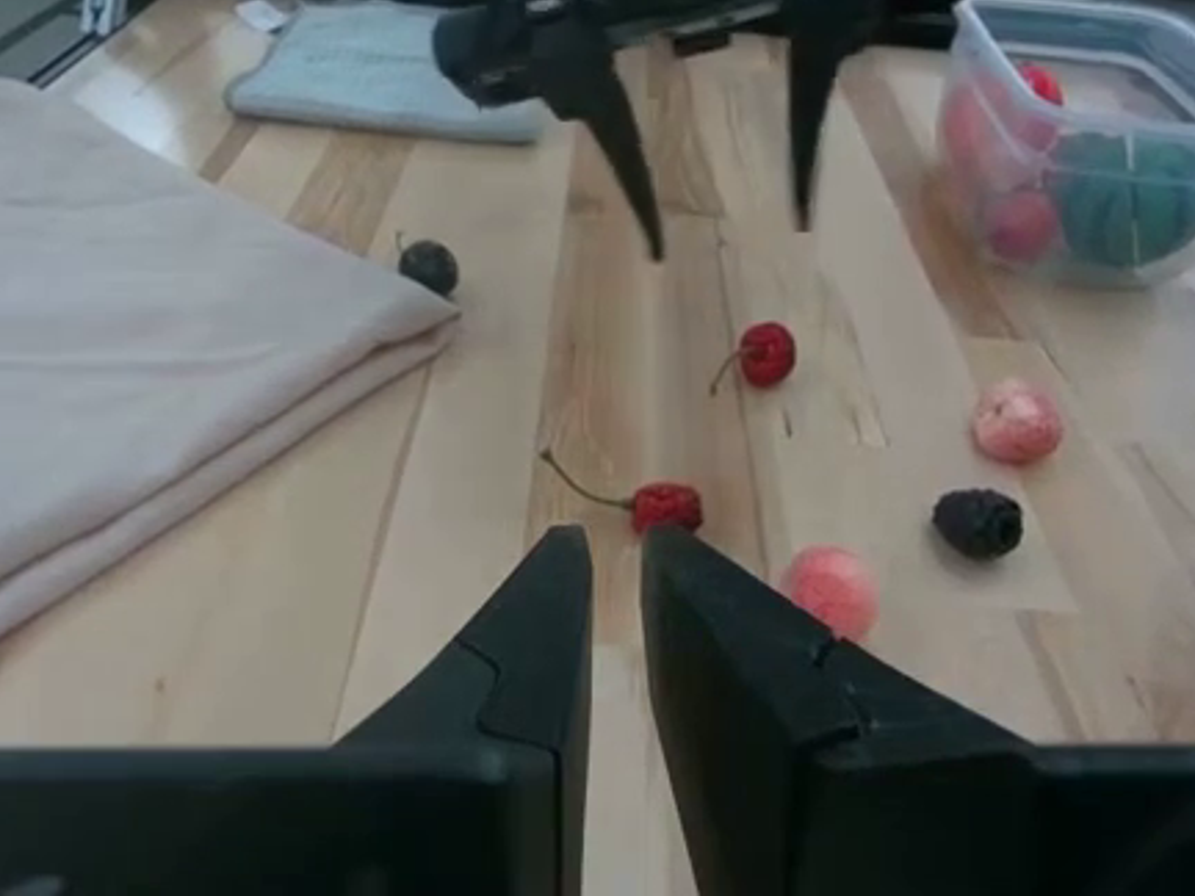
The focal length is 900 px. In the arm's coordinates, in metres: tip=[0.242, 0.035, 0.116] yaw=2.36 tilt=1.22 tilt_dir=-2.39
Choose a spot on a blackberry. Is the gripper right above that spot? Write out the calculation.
Blackberry: pixel (977, 524)
Spot straight below the gripper: below the picture
Offset right in the picture ≈ 0.141 m
Offset up in the picture ≈ 0.119 m
Picture right, in the arm's axes = (cos(yaw), sin(yaw)) = (cos(2.36), sin(2.36)) = (-0.710, 0.704)
Picture up, in the arm's axes = (-sin(yaw), cos(yaw)) = (-0.704, -0.710)
Move = offset right * picture right + offset up * picture up = 0.141 * (-0.710, 0.704) + 0.119 * (-0.704, -0.710) = (-0.184, 0.015) m
Goal = tip + move = (0.242, 0.035) + (-0.184, 0.015) = (0.058, 0.050) m
Length of the move = sqrt((-0.184)^2 + 0.015^2) = 0.185 m
Lined up (within 0.02 m)? 0.185 >= 0.02, so no
